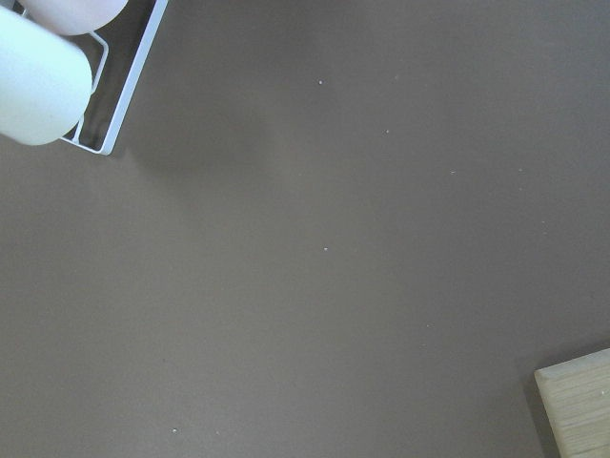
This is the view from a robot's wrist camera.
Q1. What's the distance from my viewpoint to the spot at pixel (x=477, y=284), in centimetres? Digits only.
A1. 35.3

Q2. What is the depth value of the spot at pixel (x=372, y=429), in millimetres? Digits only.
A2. 367

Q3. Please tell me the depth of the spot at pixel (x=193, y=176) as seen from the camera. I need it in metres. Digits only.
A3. 0.372

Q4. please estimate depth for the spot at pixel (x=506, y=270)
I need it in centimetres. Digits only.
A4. 35.0

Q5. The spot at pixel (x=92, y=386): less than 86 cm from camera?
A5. yes

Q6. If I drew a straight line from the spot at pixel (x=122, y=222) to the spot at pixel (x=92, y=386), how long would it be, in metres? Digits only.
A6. 0.147

